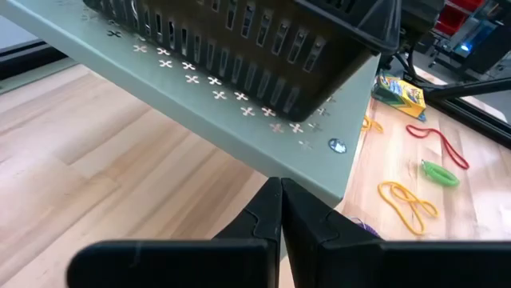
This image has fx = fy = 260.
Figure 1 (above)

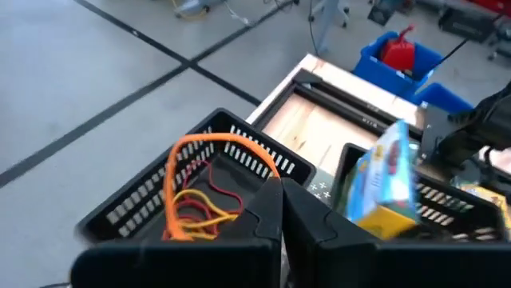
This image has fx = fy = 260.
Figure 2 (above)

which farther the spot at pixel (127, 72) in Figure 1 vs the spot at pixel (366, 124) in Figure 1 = The spot at pixel (366, 124) in Figure 1
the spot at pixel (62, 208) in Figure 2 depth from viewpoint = 1.178 metres
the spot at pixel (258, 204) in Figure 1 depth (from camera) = 0.078 metres
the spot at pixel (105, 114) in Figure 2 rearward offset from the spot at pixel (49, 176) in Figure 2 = 0.292 metres
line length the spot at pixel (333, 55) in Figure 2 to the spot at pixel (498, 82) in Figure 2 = 1.786 metres
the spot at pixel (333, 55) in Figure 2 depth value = 2.369 metres
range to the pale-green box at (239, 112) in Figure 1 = 0.121 metres
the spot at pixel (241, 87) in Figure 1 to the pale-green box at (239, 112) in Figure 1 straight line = 0.013 metres
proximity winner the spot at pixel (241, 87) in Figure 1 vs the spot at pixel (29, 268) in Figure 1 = The spot at pixel (241, 87) in Figure 1
